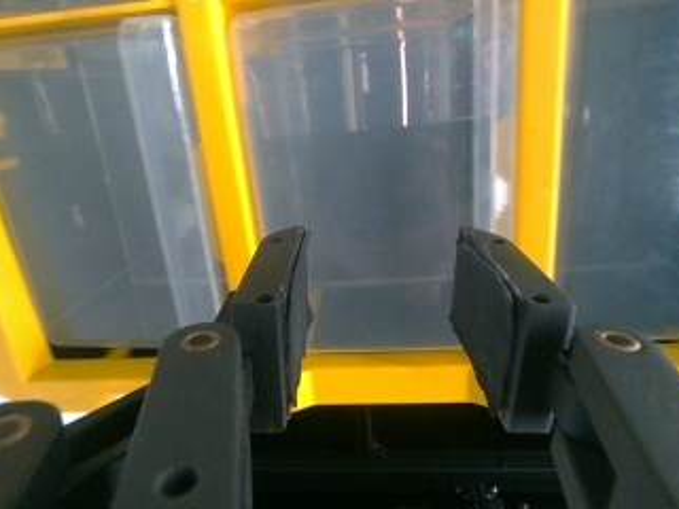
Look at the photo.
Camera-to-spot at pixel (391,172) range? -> 142 mm.
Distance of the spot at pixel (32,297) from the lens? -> 177 mm.
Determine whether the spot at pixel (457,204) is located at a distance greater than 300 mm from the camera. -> No.
